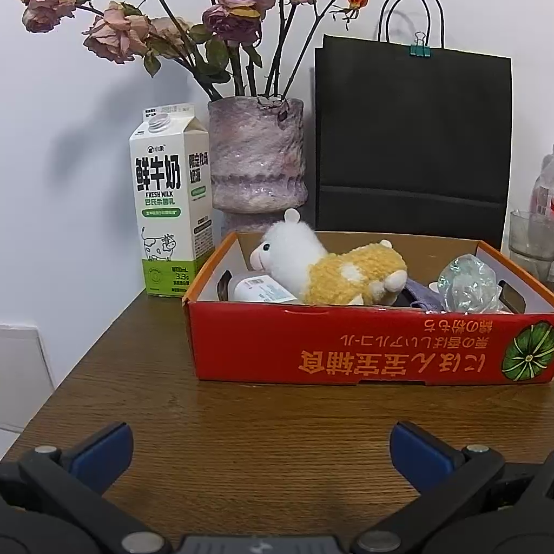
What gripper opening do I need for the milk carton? 9.3 centimeters
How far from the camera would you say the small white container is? 33.4 centimeters
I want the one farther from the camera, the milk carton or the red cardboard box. the milk carton
